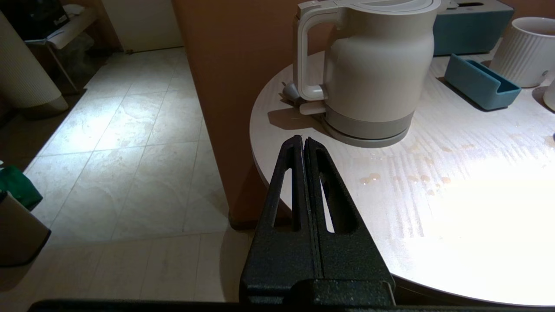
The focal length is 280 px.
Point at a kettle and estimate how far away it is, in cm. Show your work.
Location: (373, 69)
Edge pixels: (294, 53), (424, 78)
Span in pixels = √((424 − 294)² + (78 − 53)²) = 132 px
True span ≈ 16.3 cm
Depth = focal length × true span / span in pixels = 280 × 16.3 / 132 = 34.6 cm
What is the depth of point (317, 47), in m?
0.59
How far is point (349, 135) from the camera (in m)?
0.40
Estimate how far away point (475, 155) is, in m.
0.37
